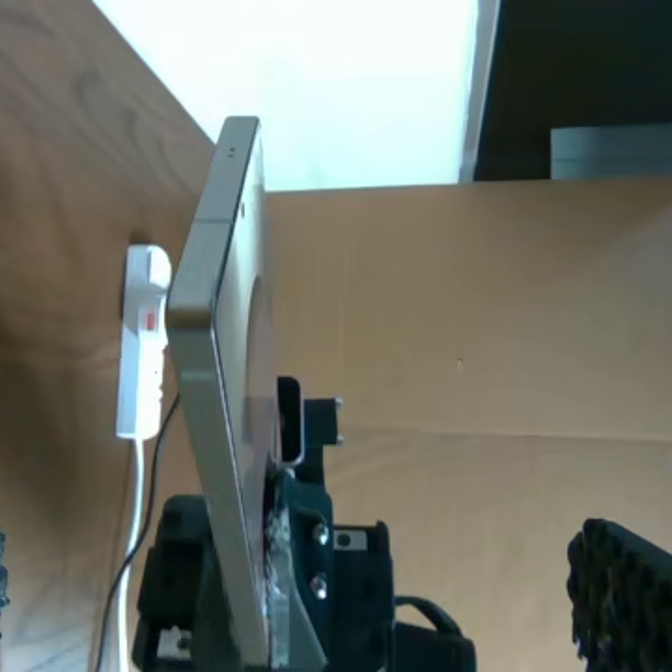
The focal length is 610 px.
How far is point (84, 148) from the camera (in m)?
0.571
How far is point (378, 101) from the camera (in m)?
0.770
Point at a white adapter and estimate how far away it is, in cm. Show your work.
Position in the image: (148, 264)
Opposite edges: (138, 439), (149, 246)
Size in the image = √((149 - 138)² + (439 - 246)²) = 193 px
Actual size ≈ 20.8 cm
Distance = focal length · actual size / size in the image = 610 · 20.8 / 193 = 65.7 cm
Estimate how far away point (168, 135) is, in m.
0.752
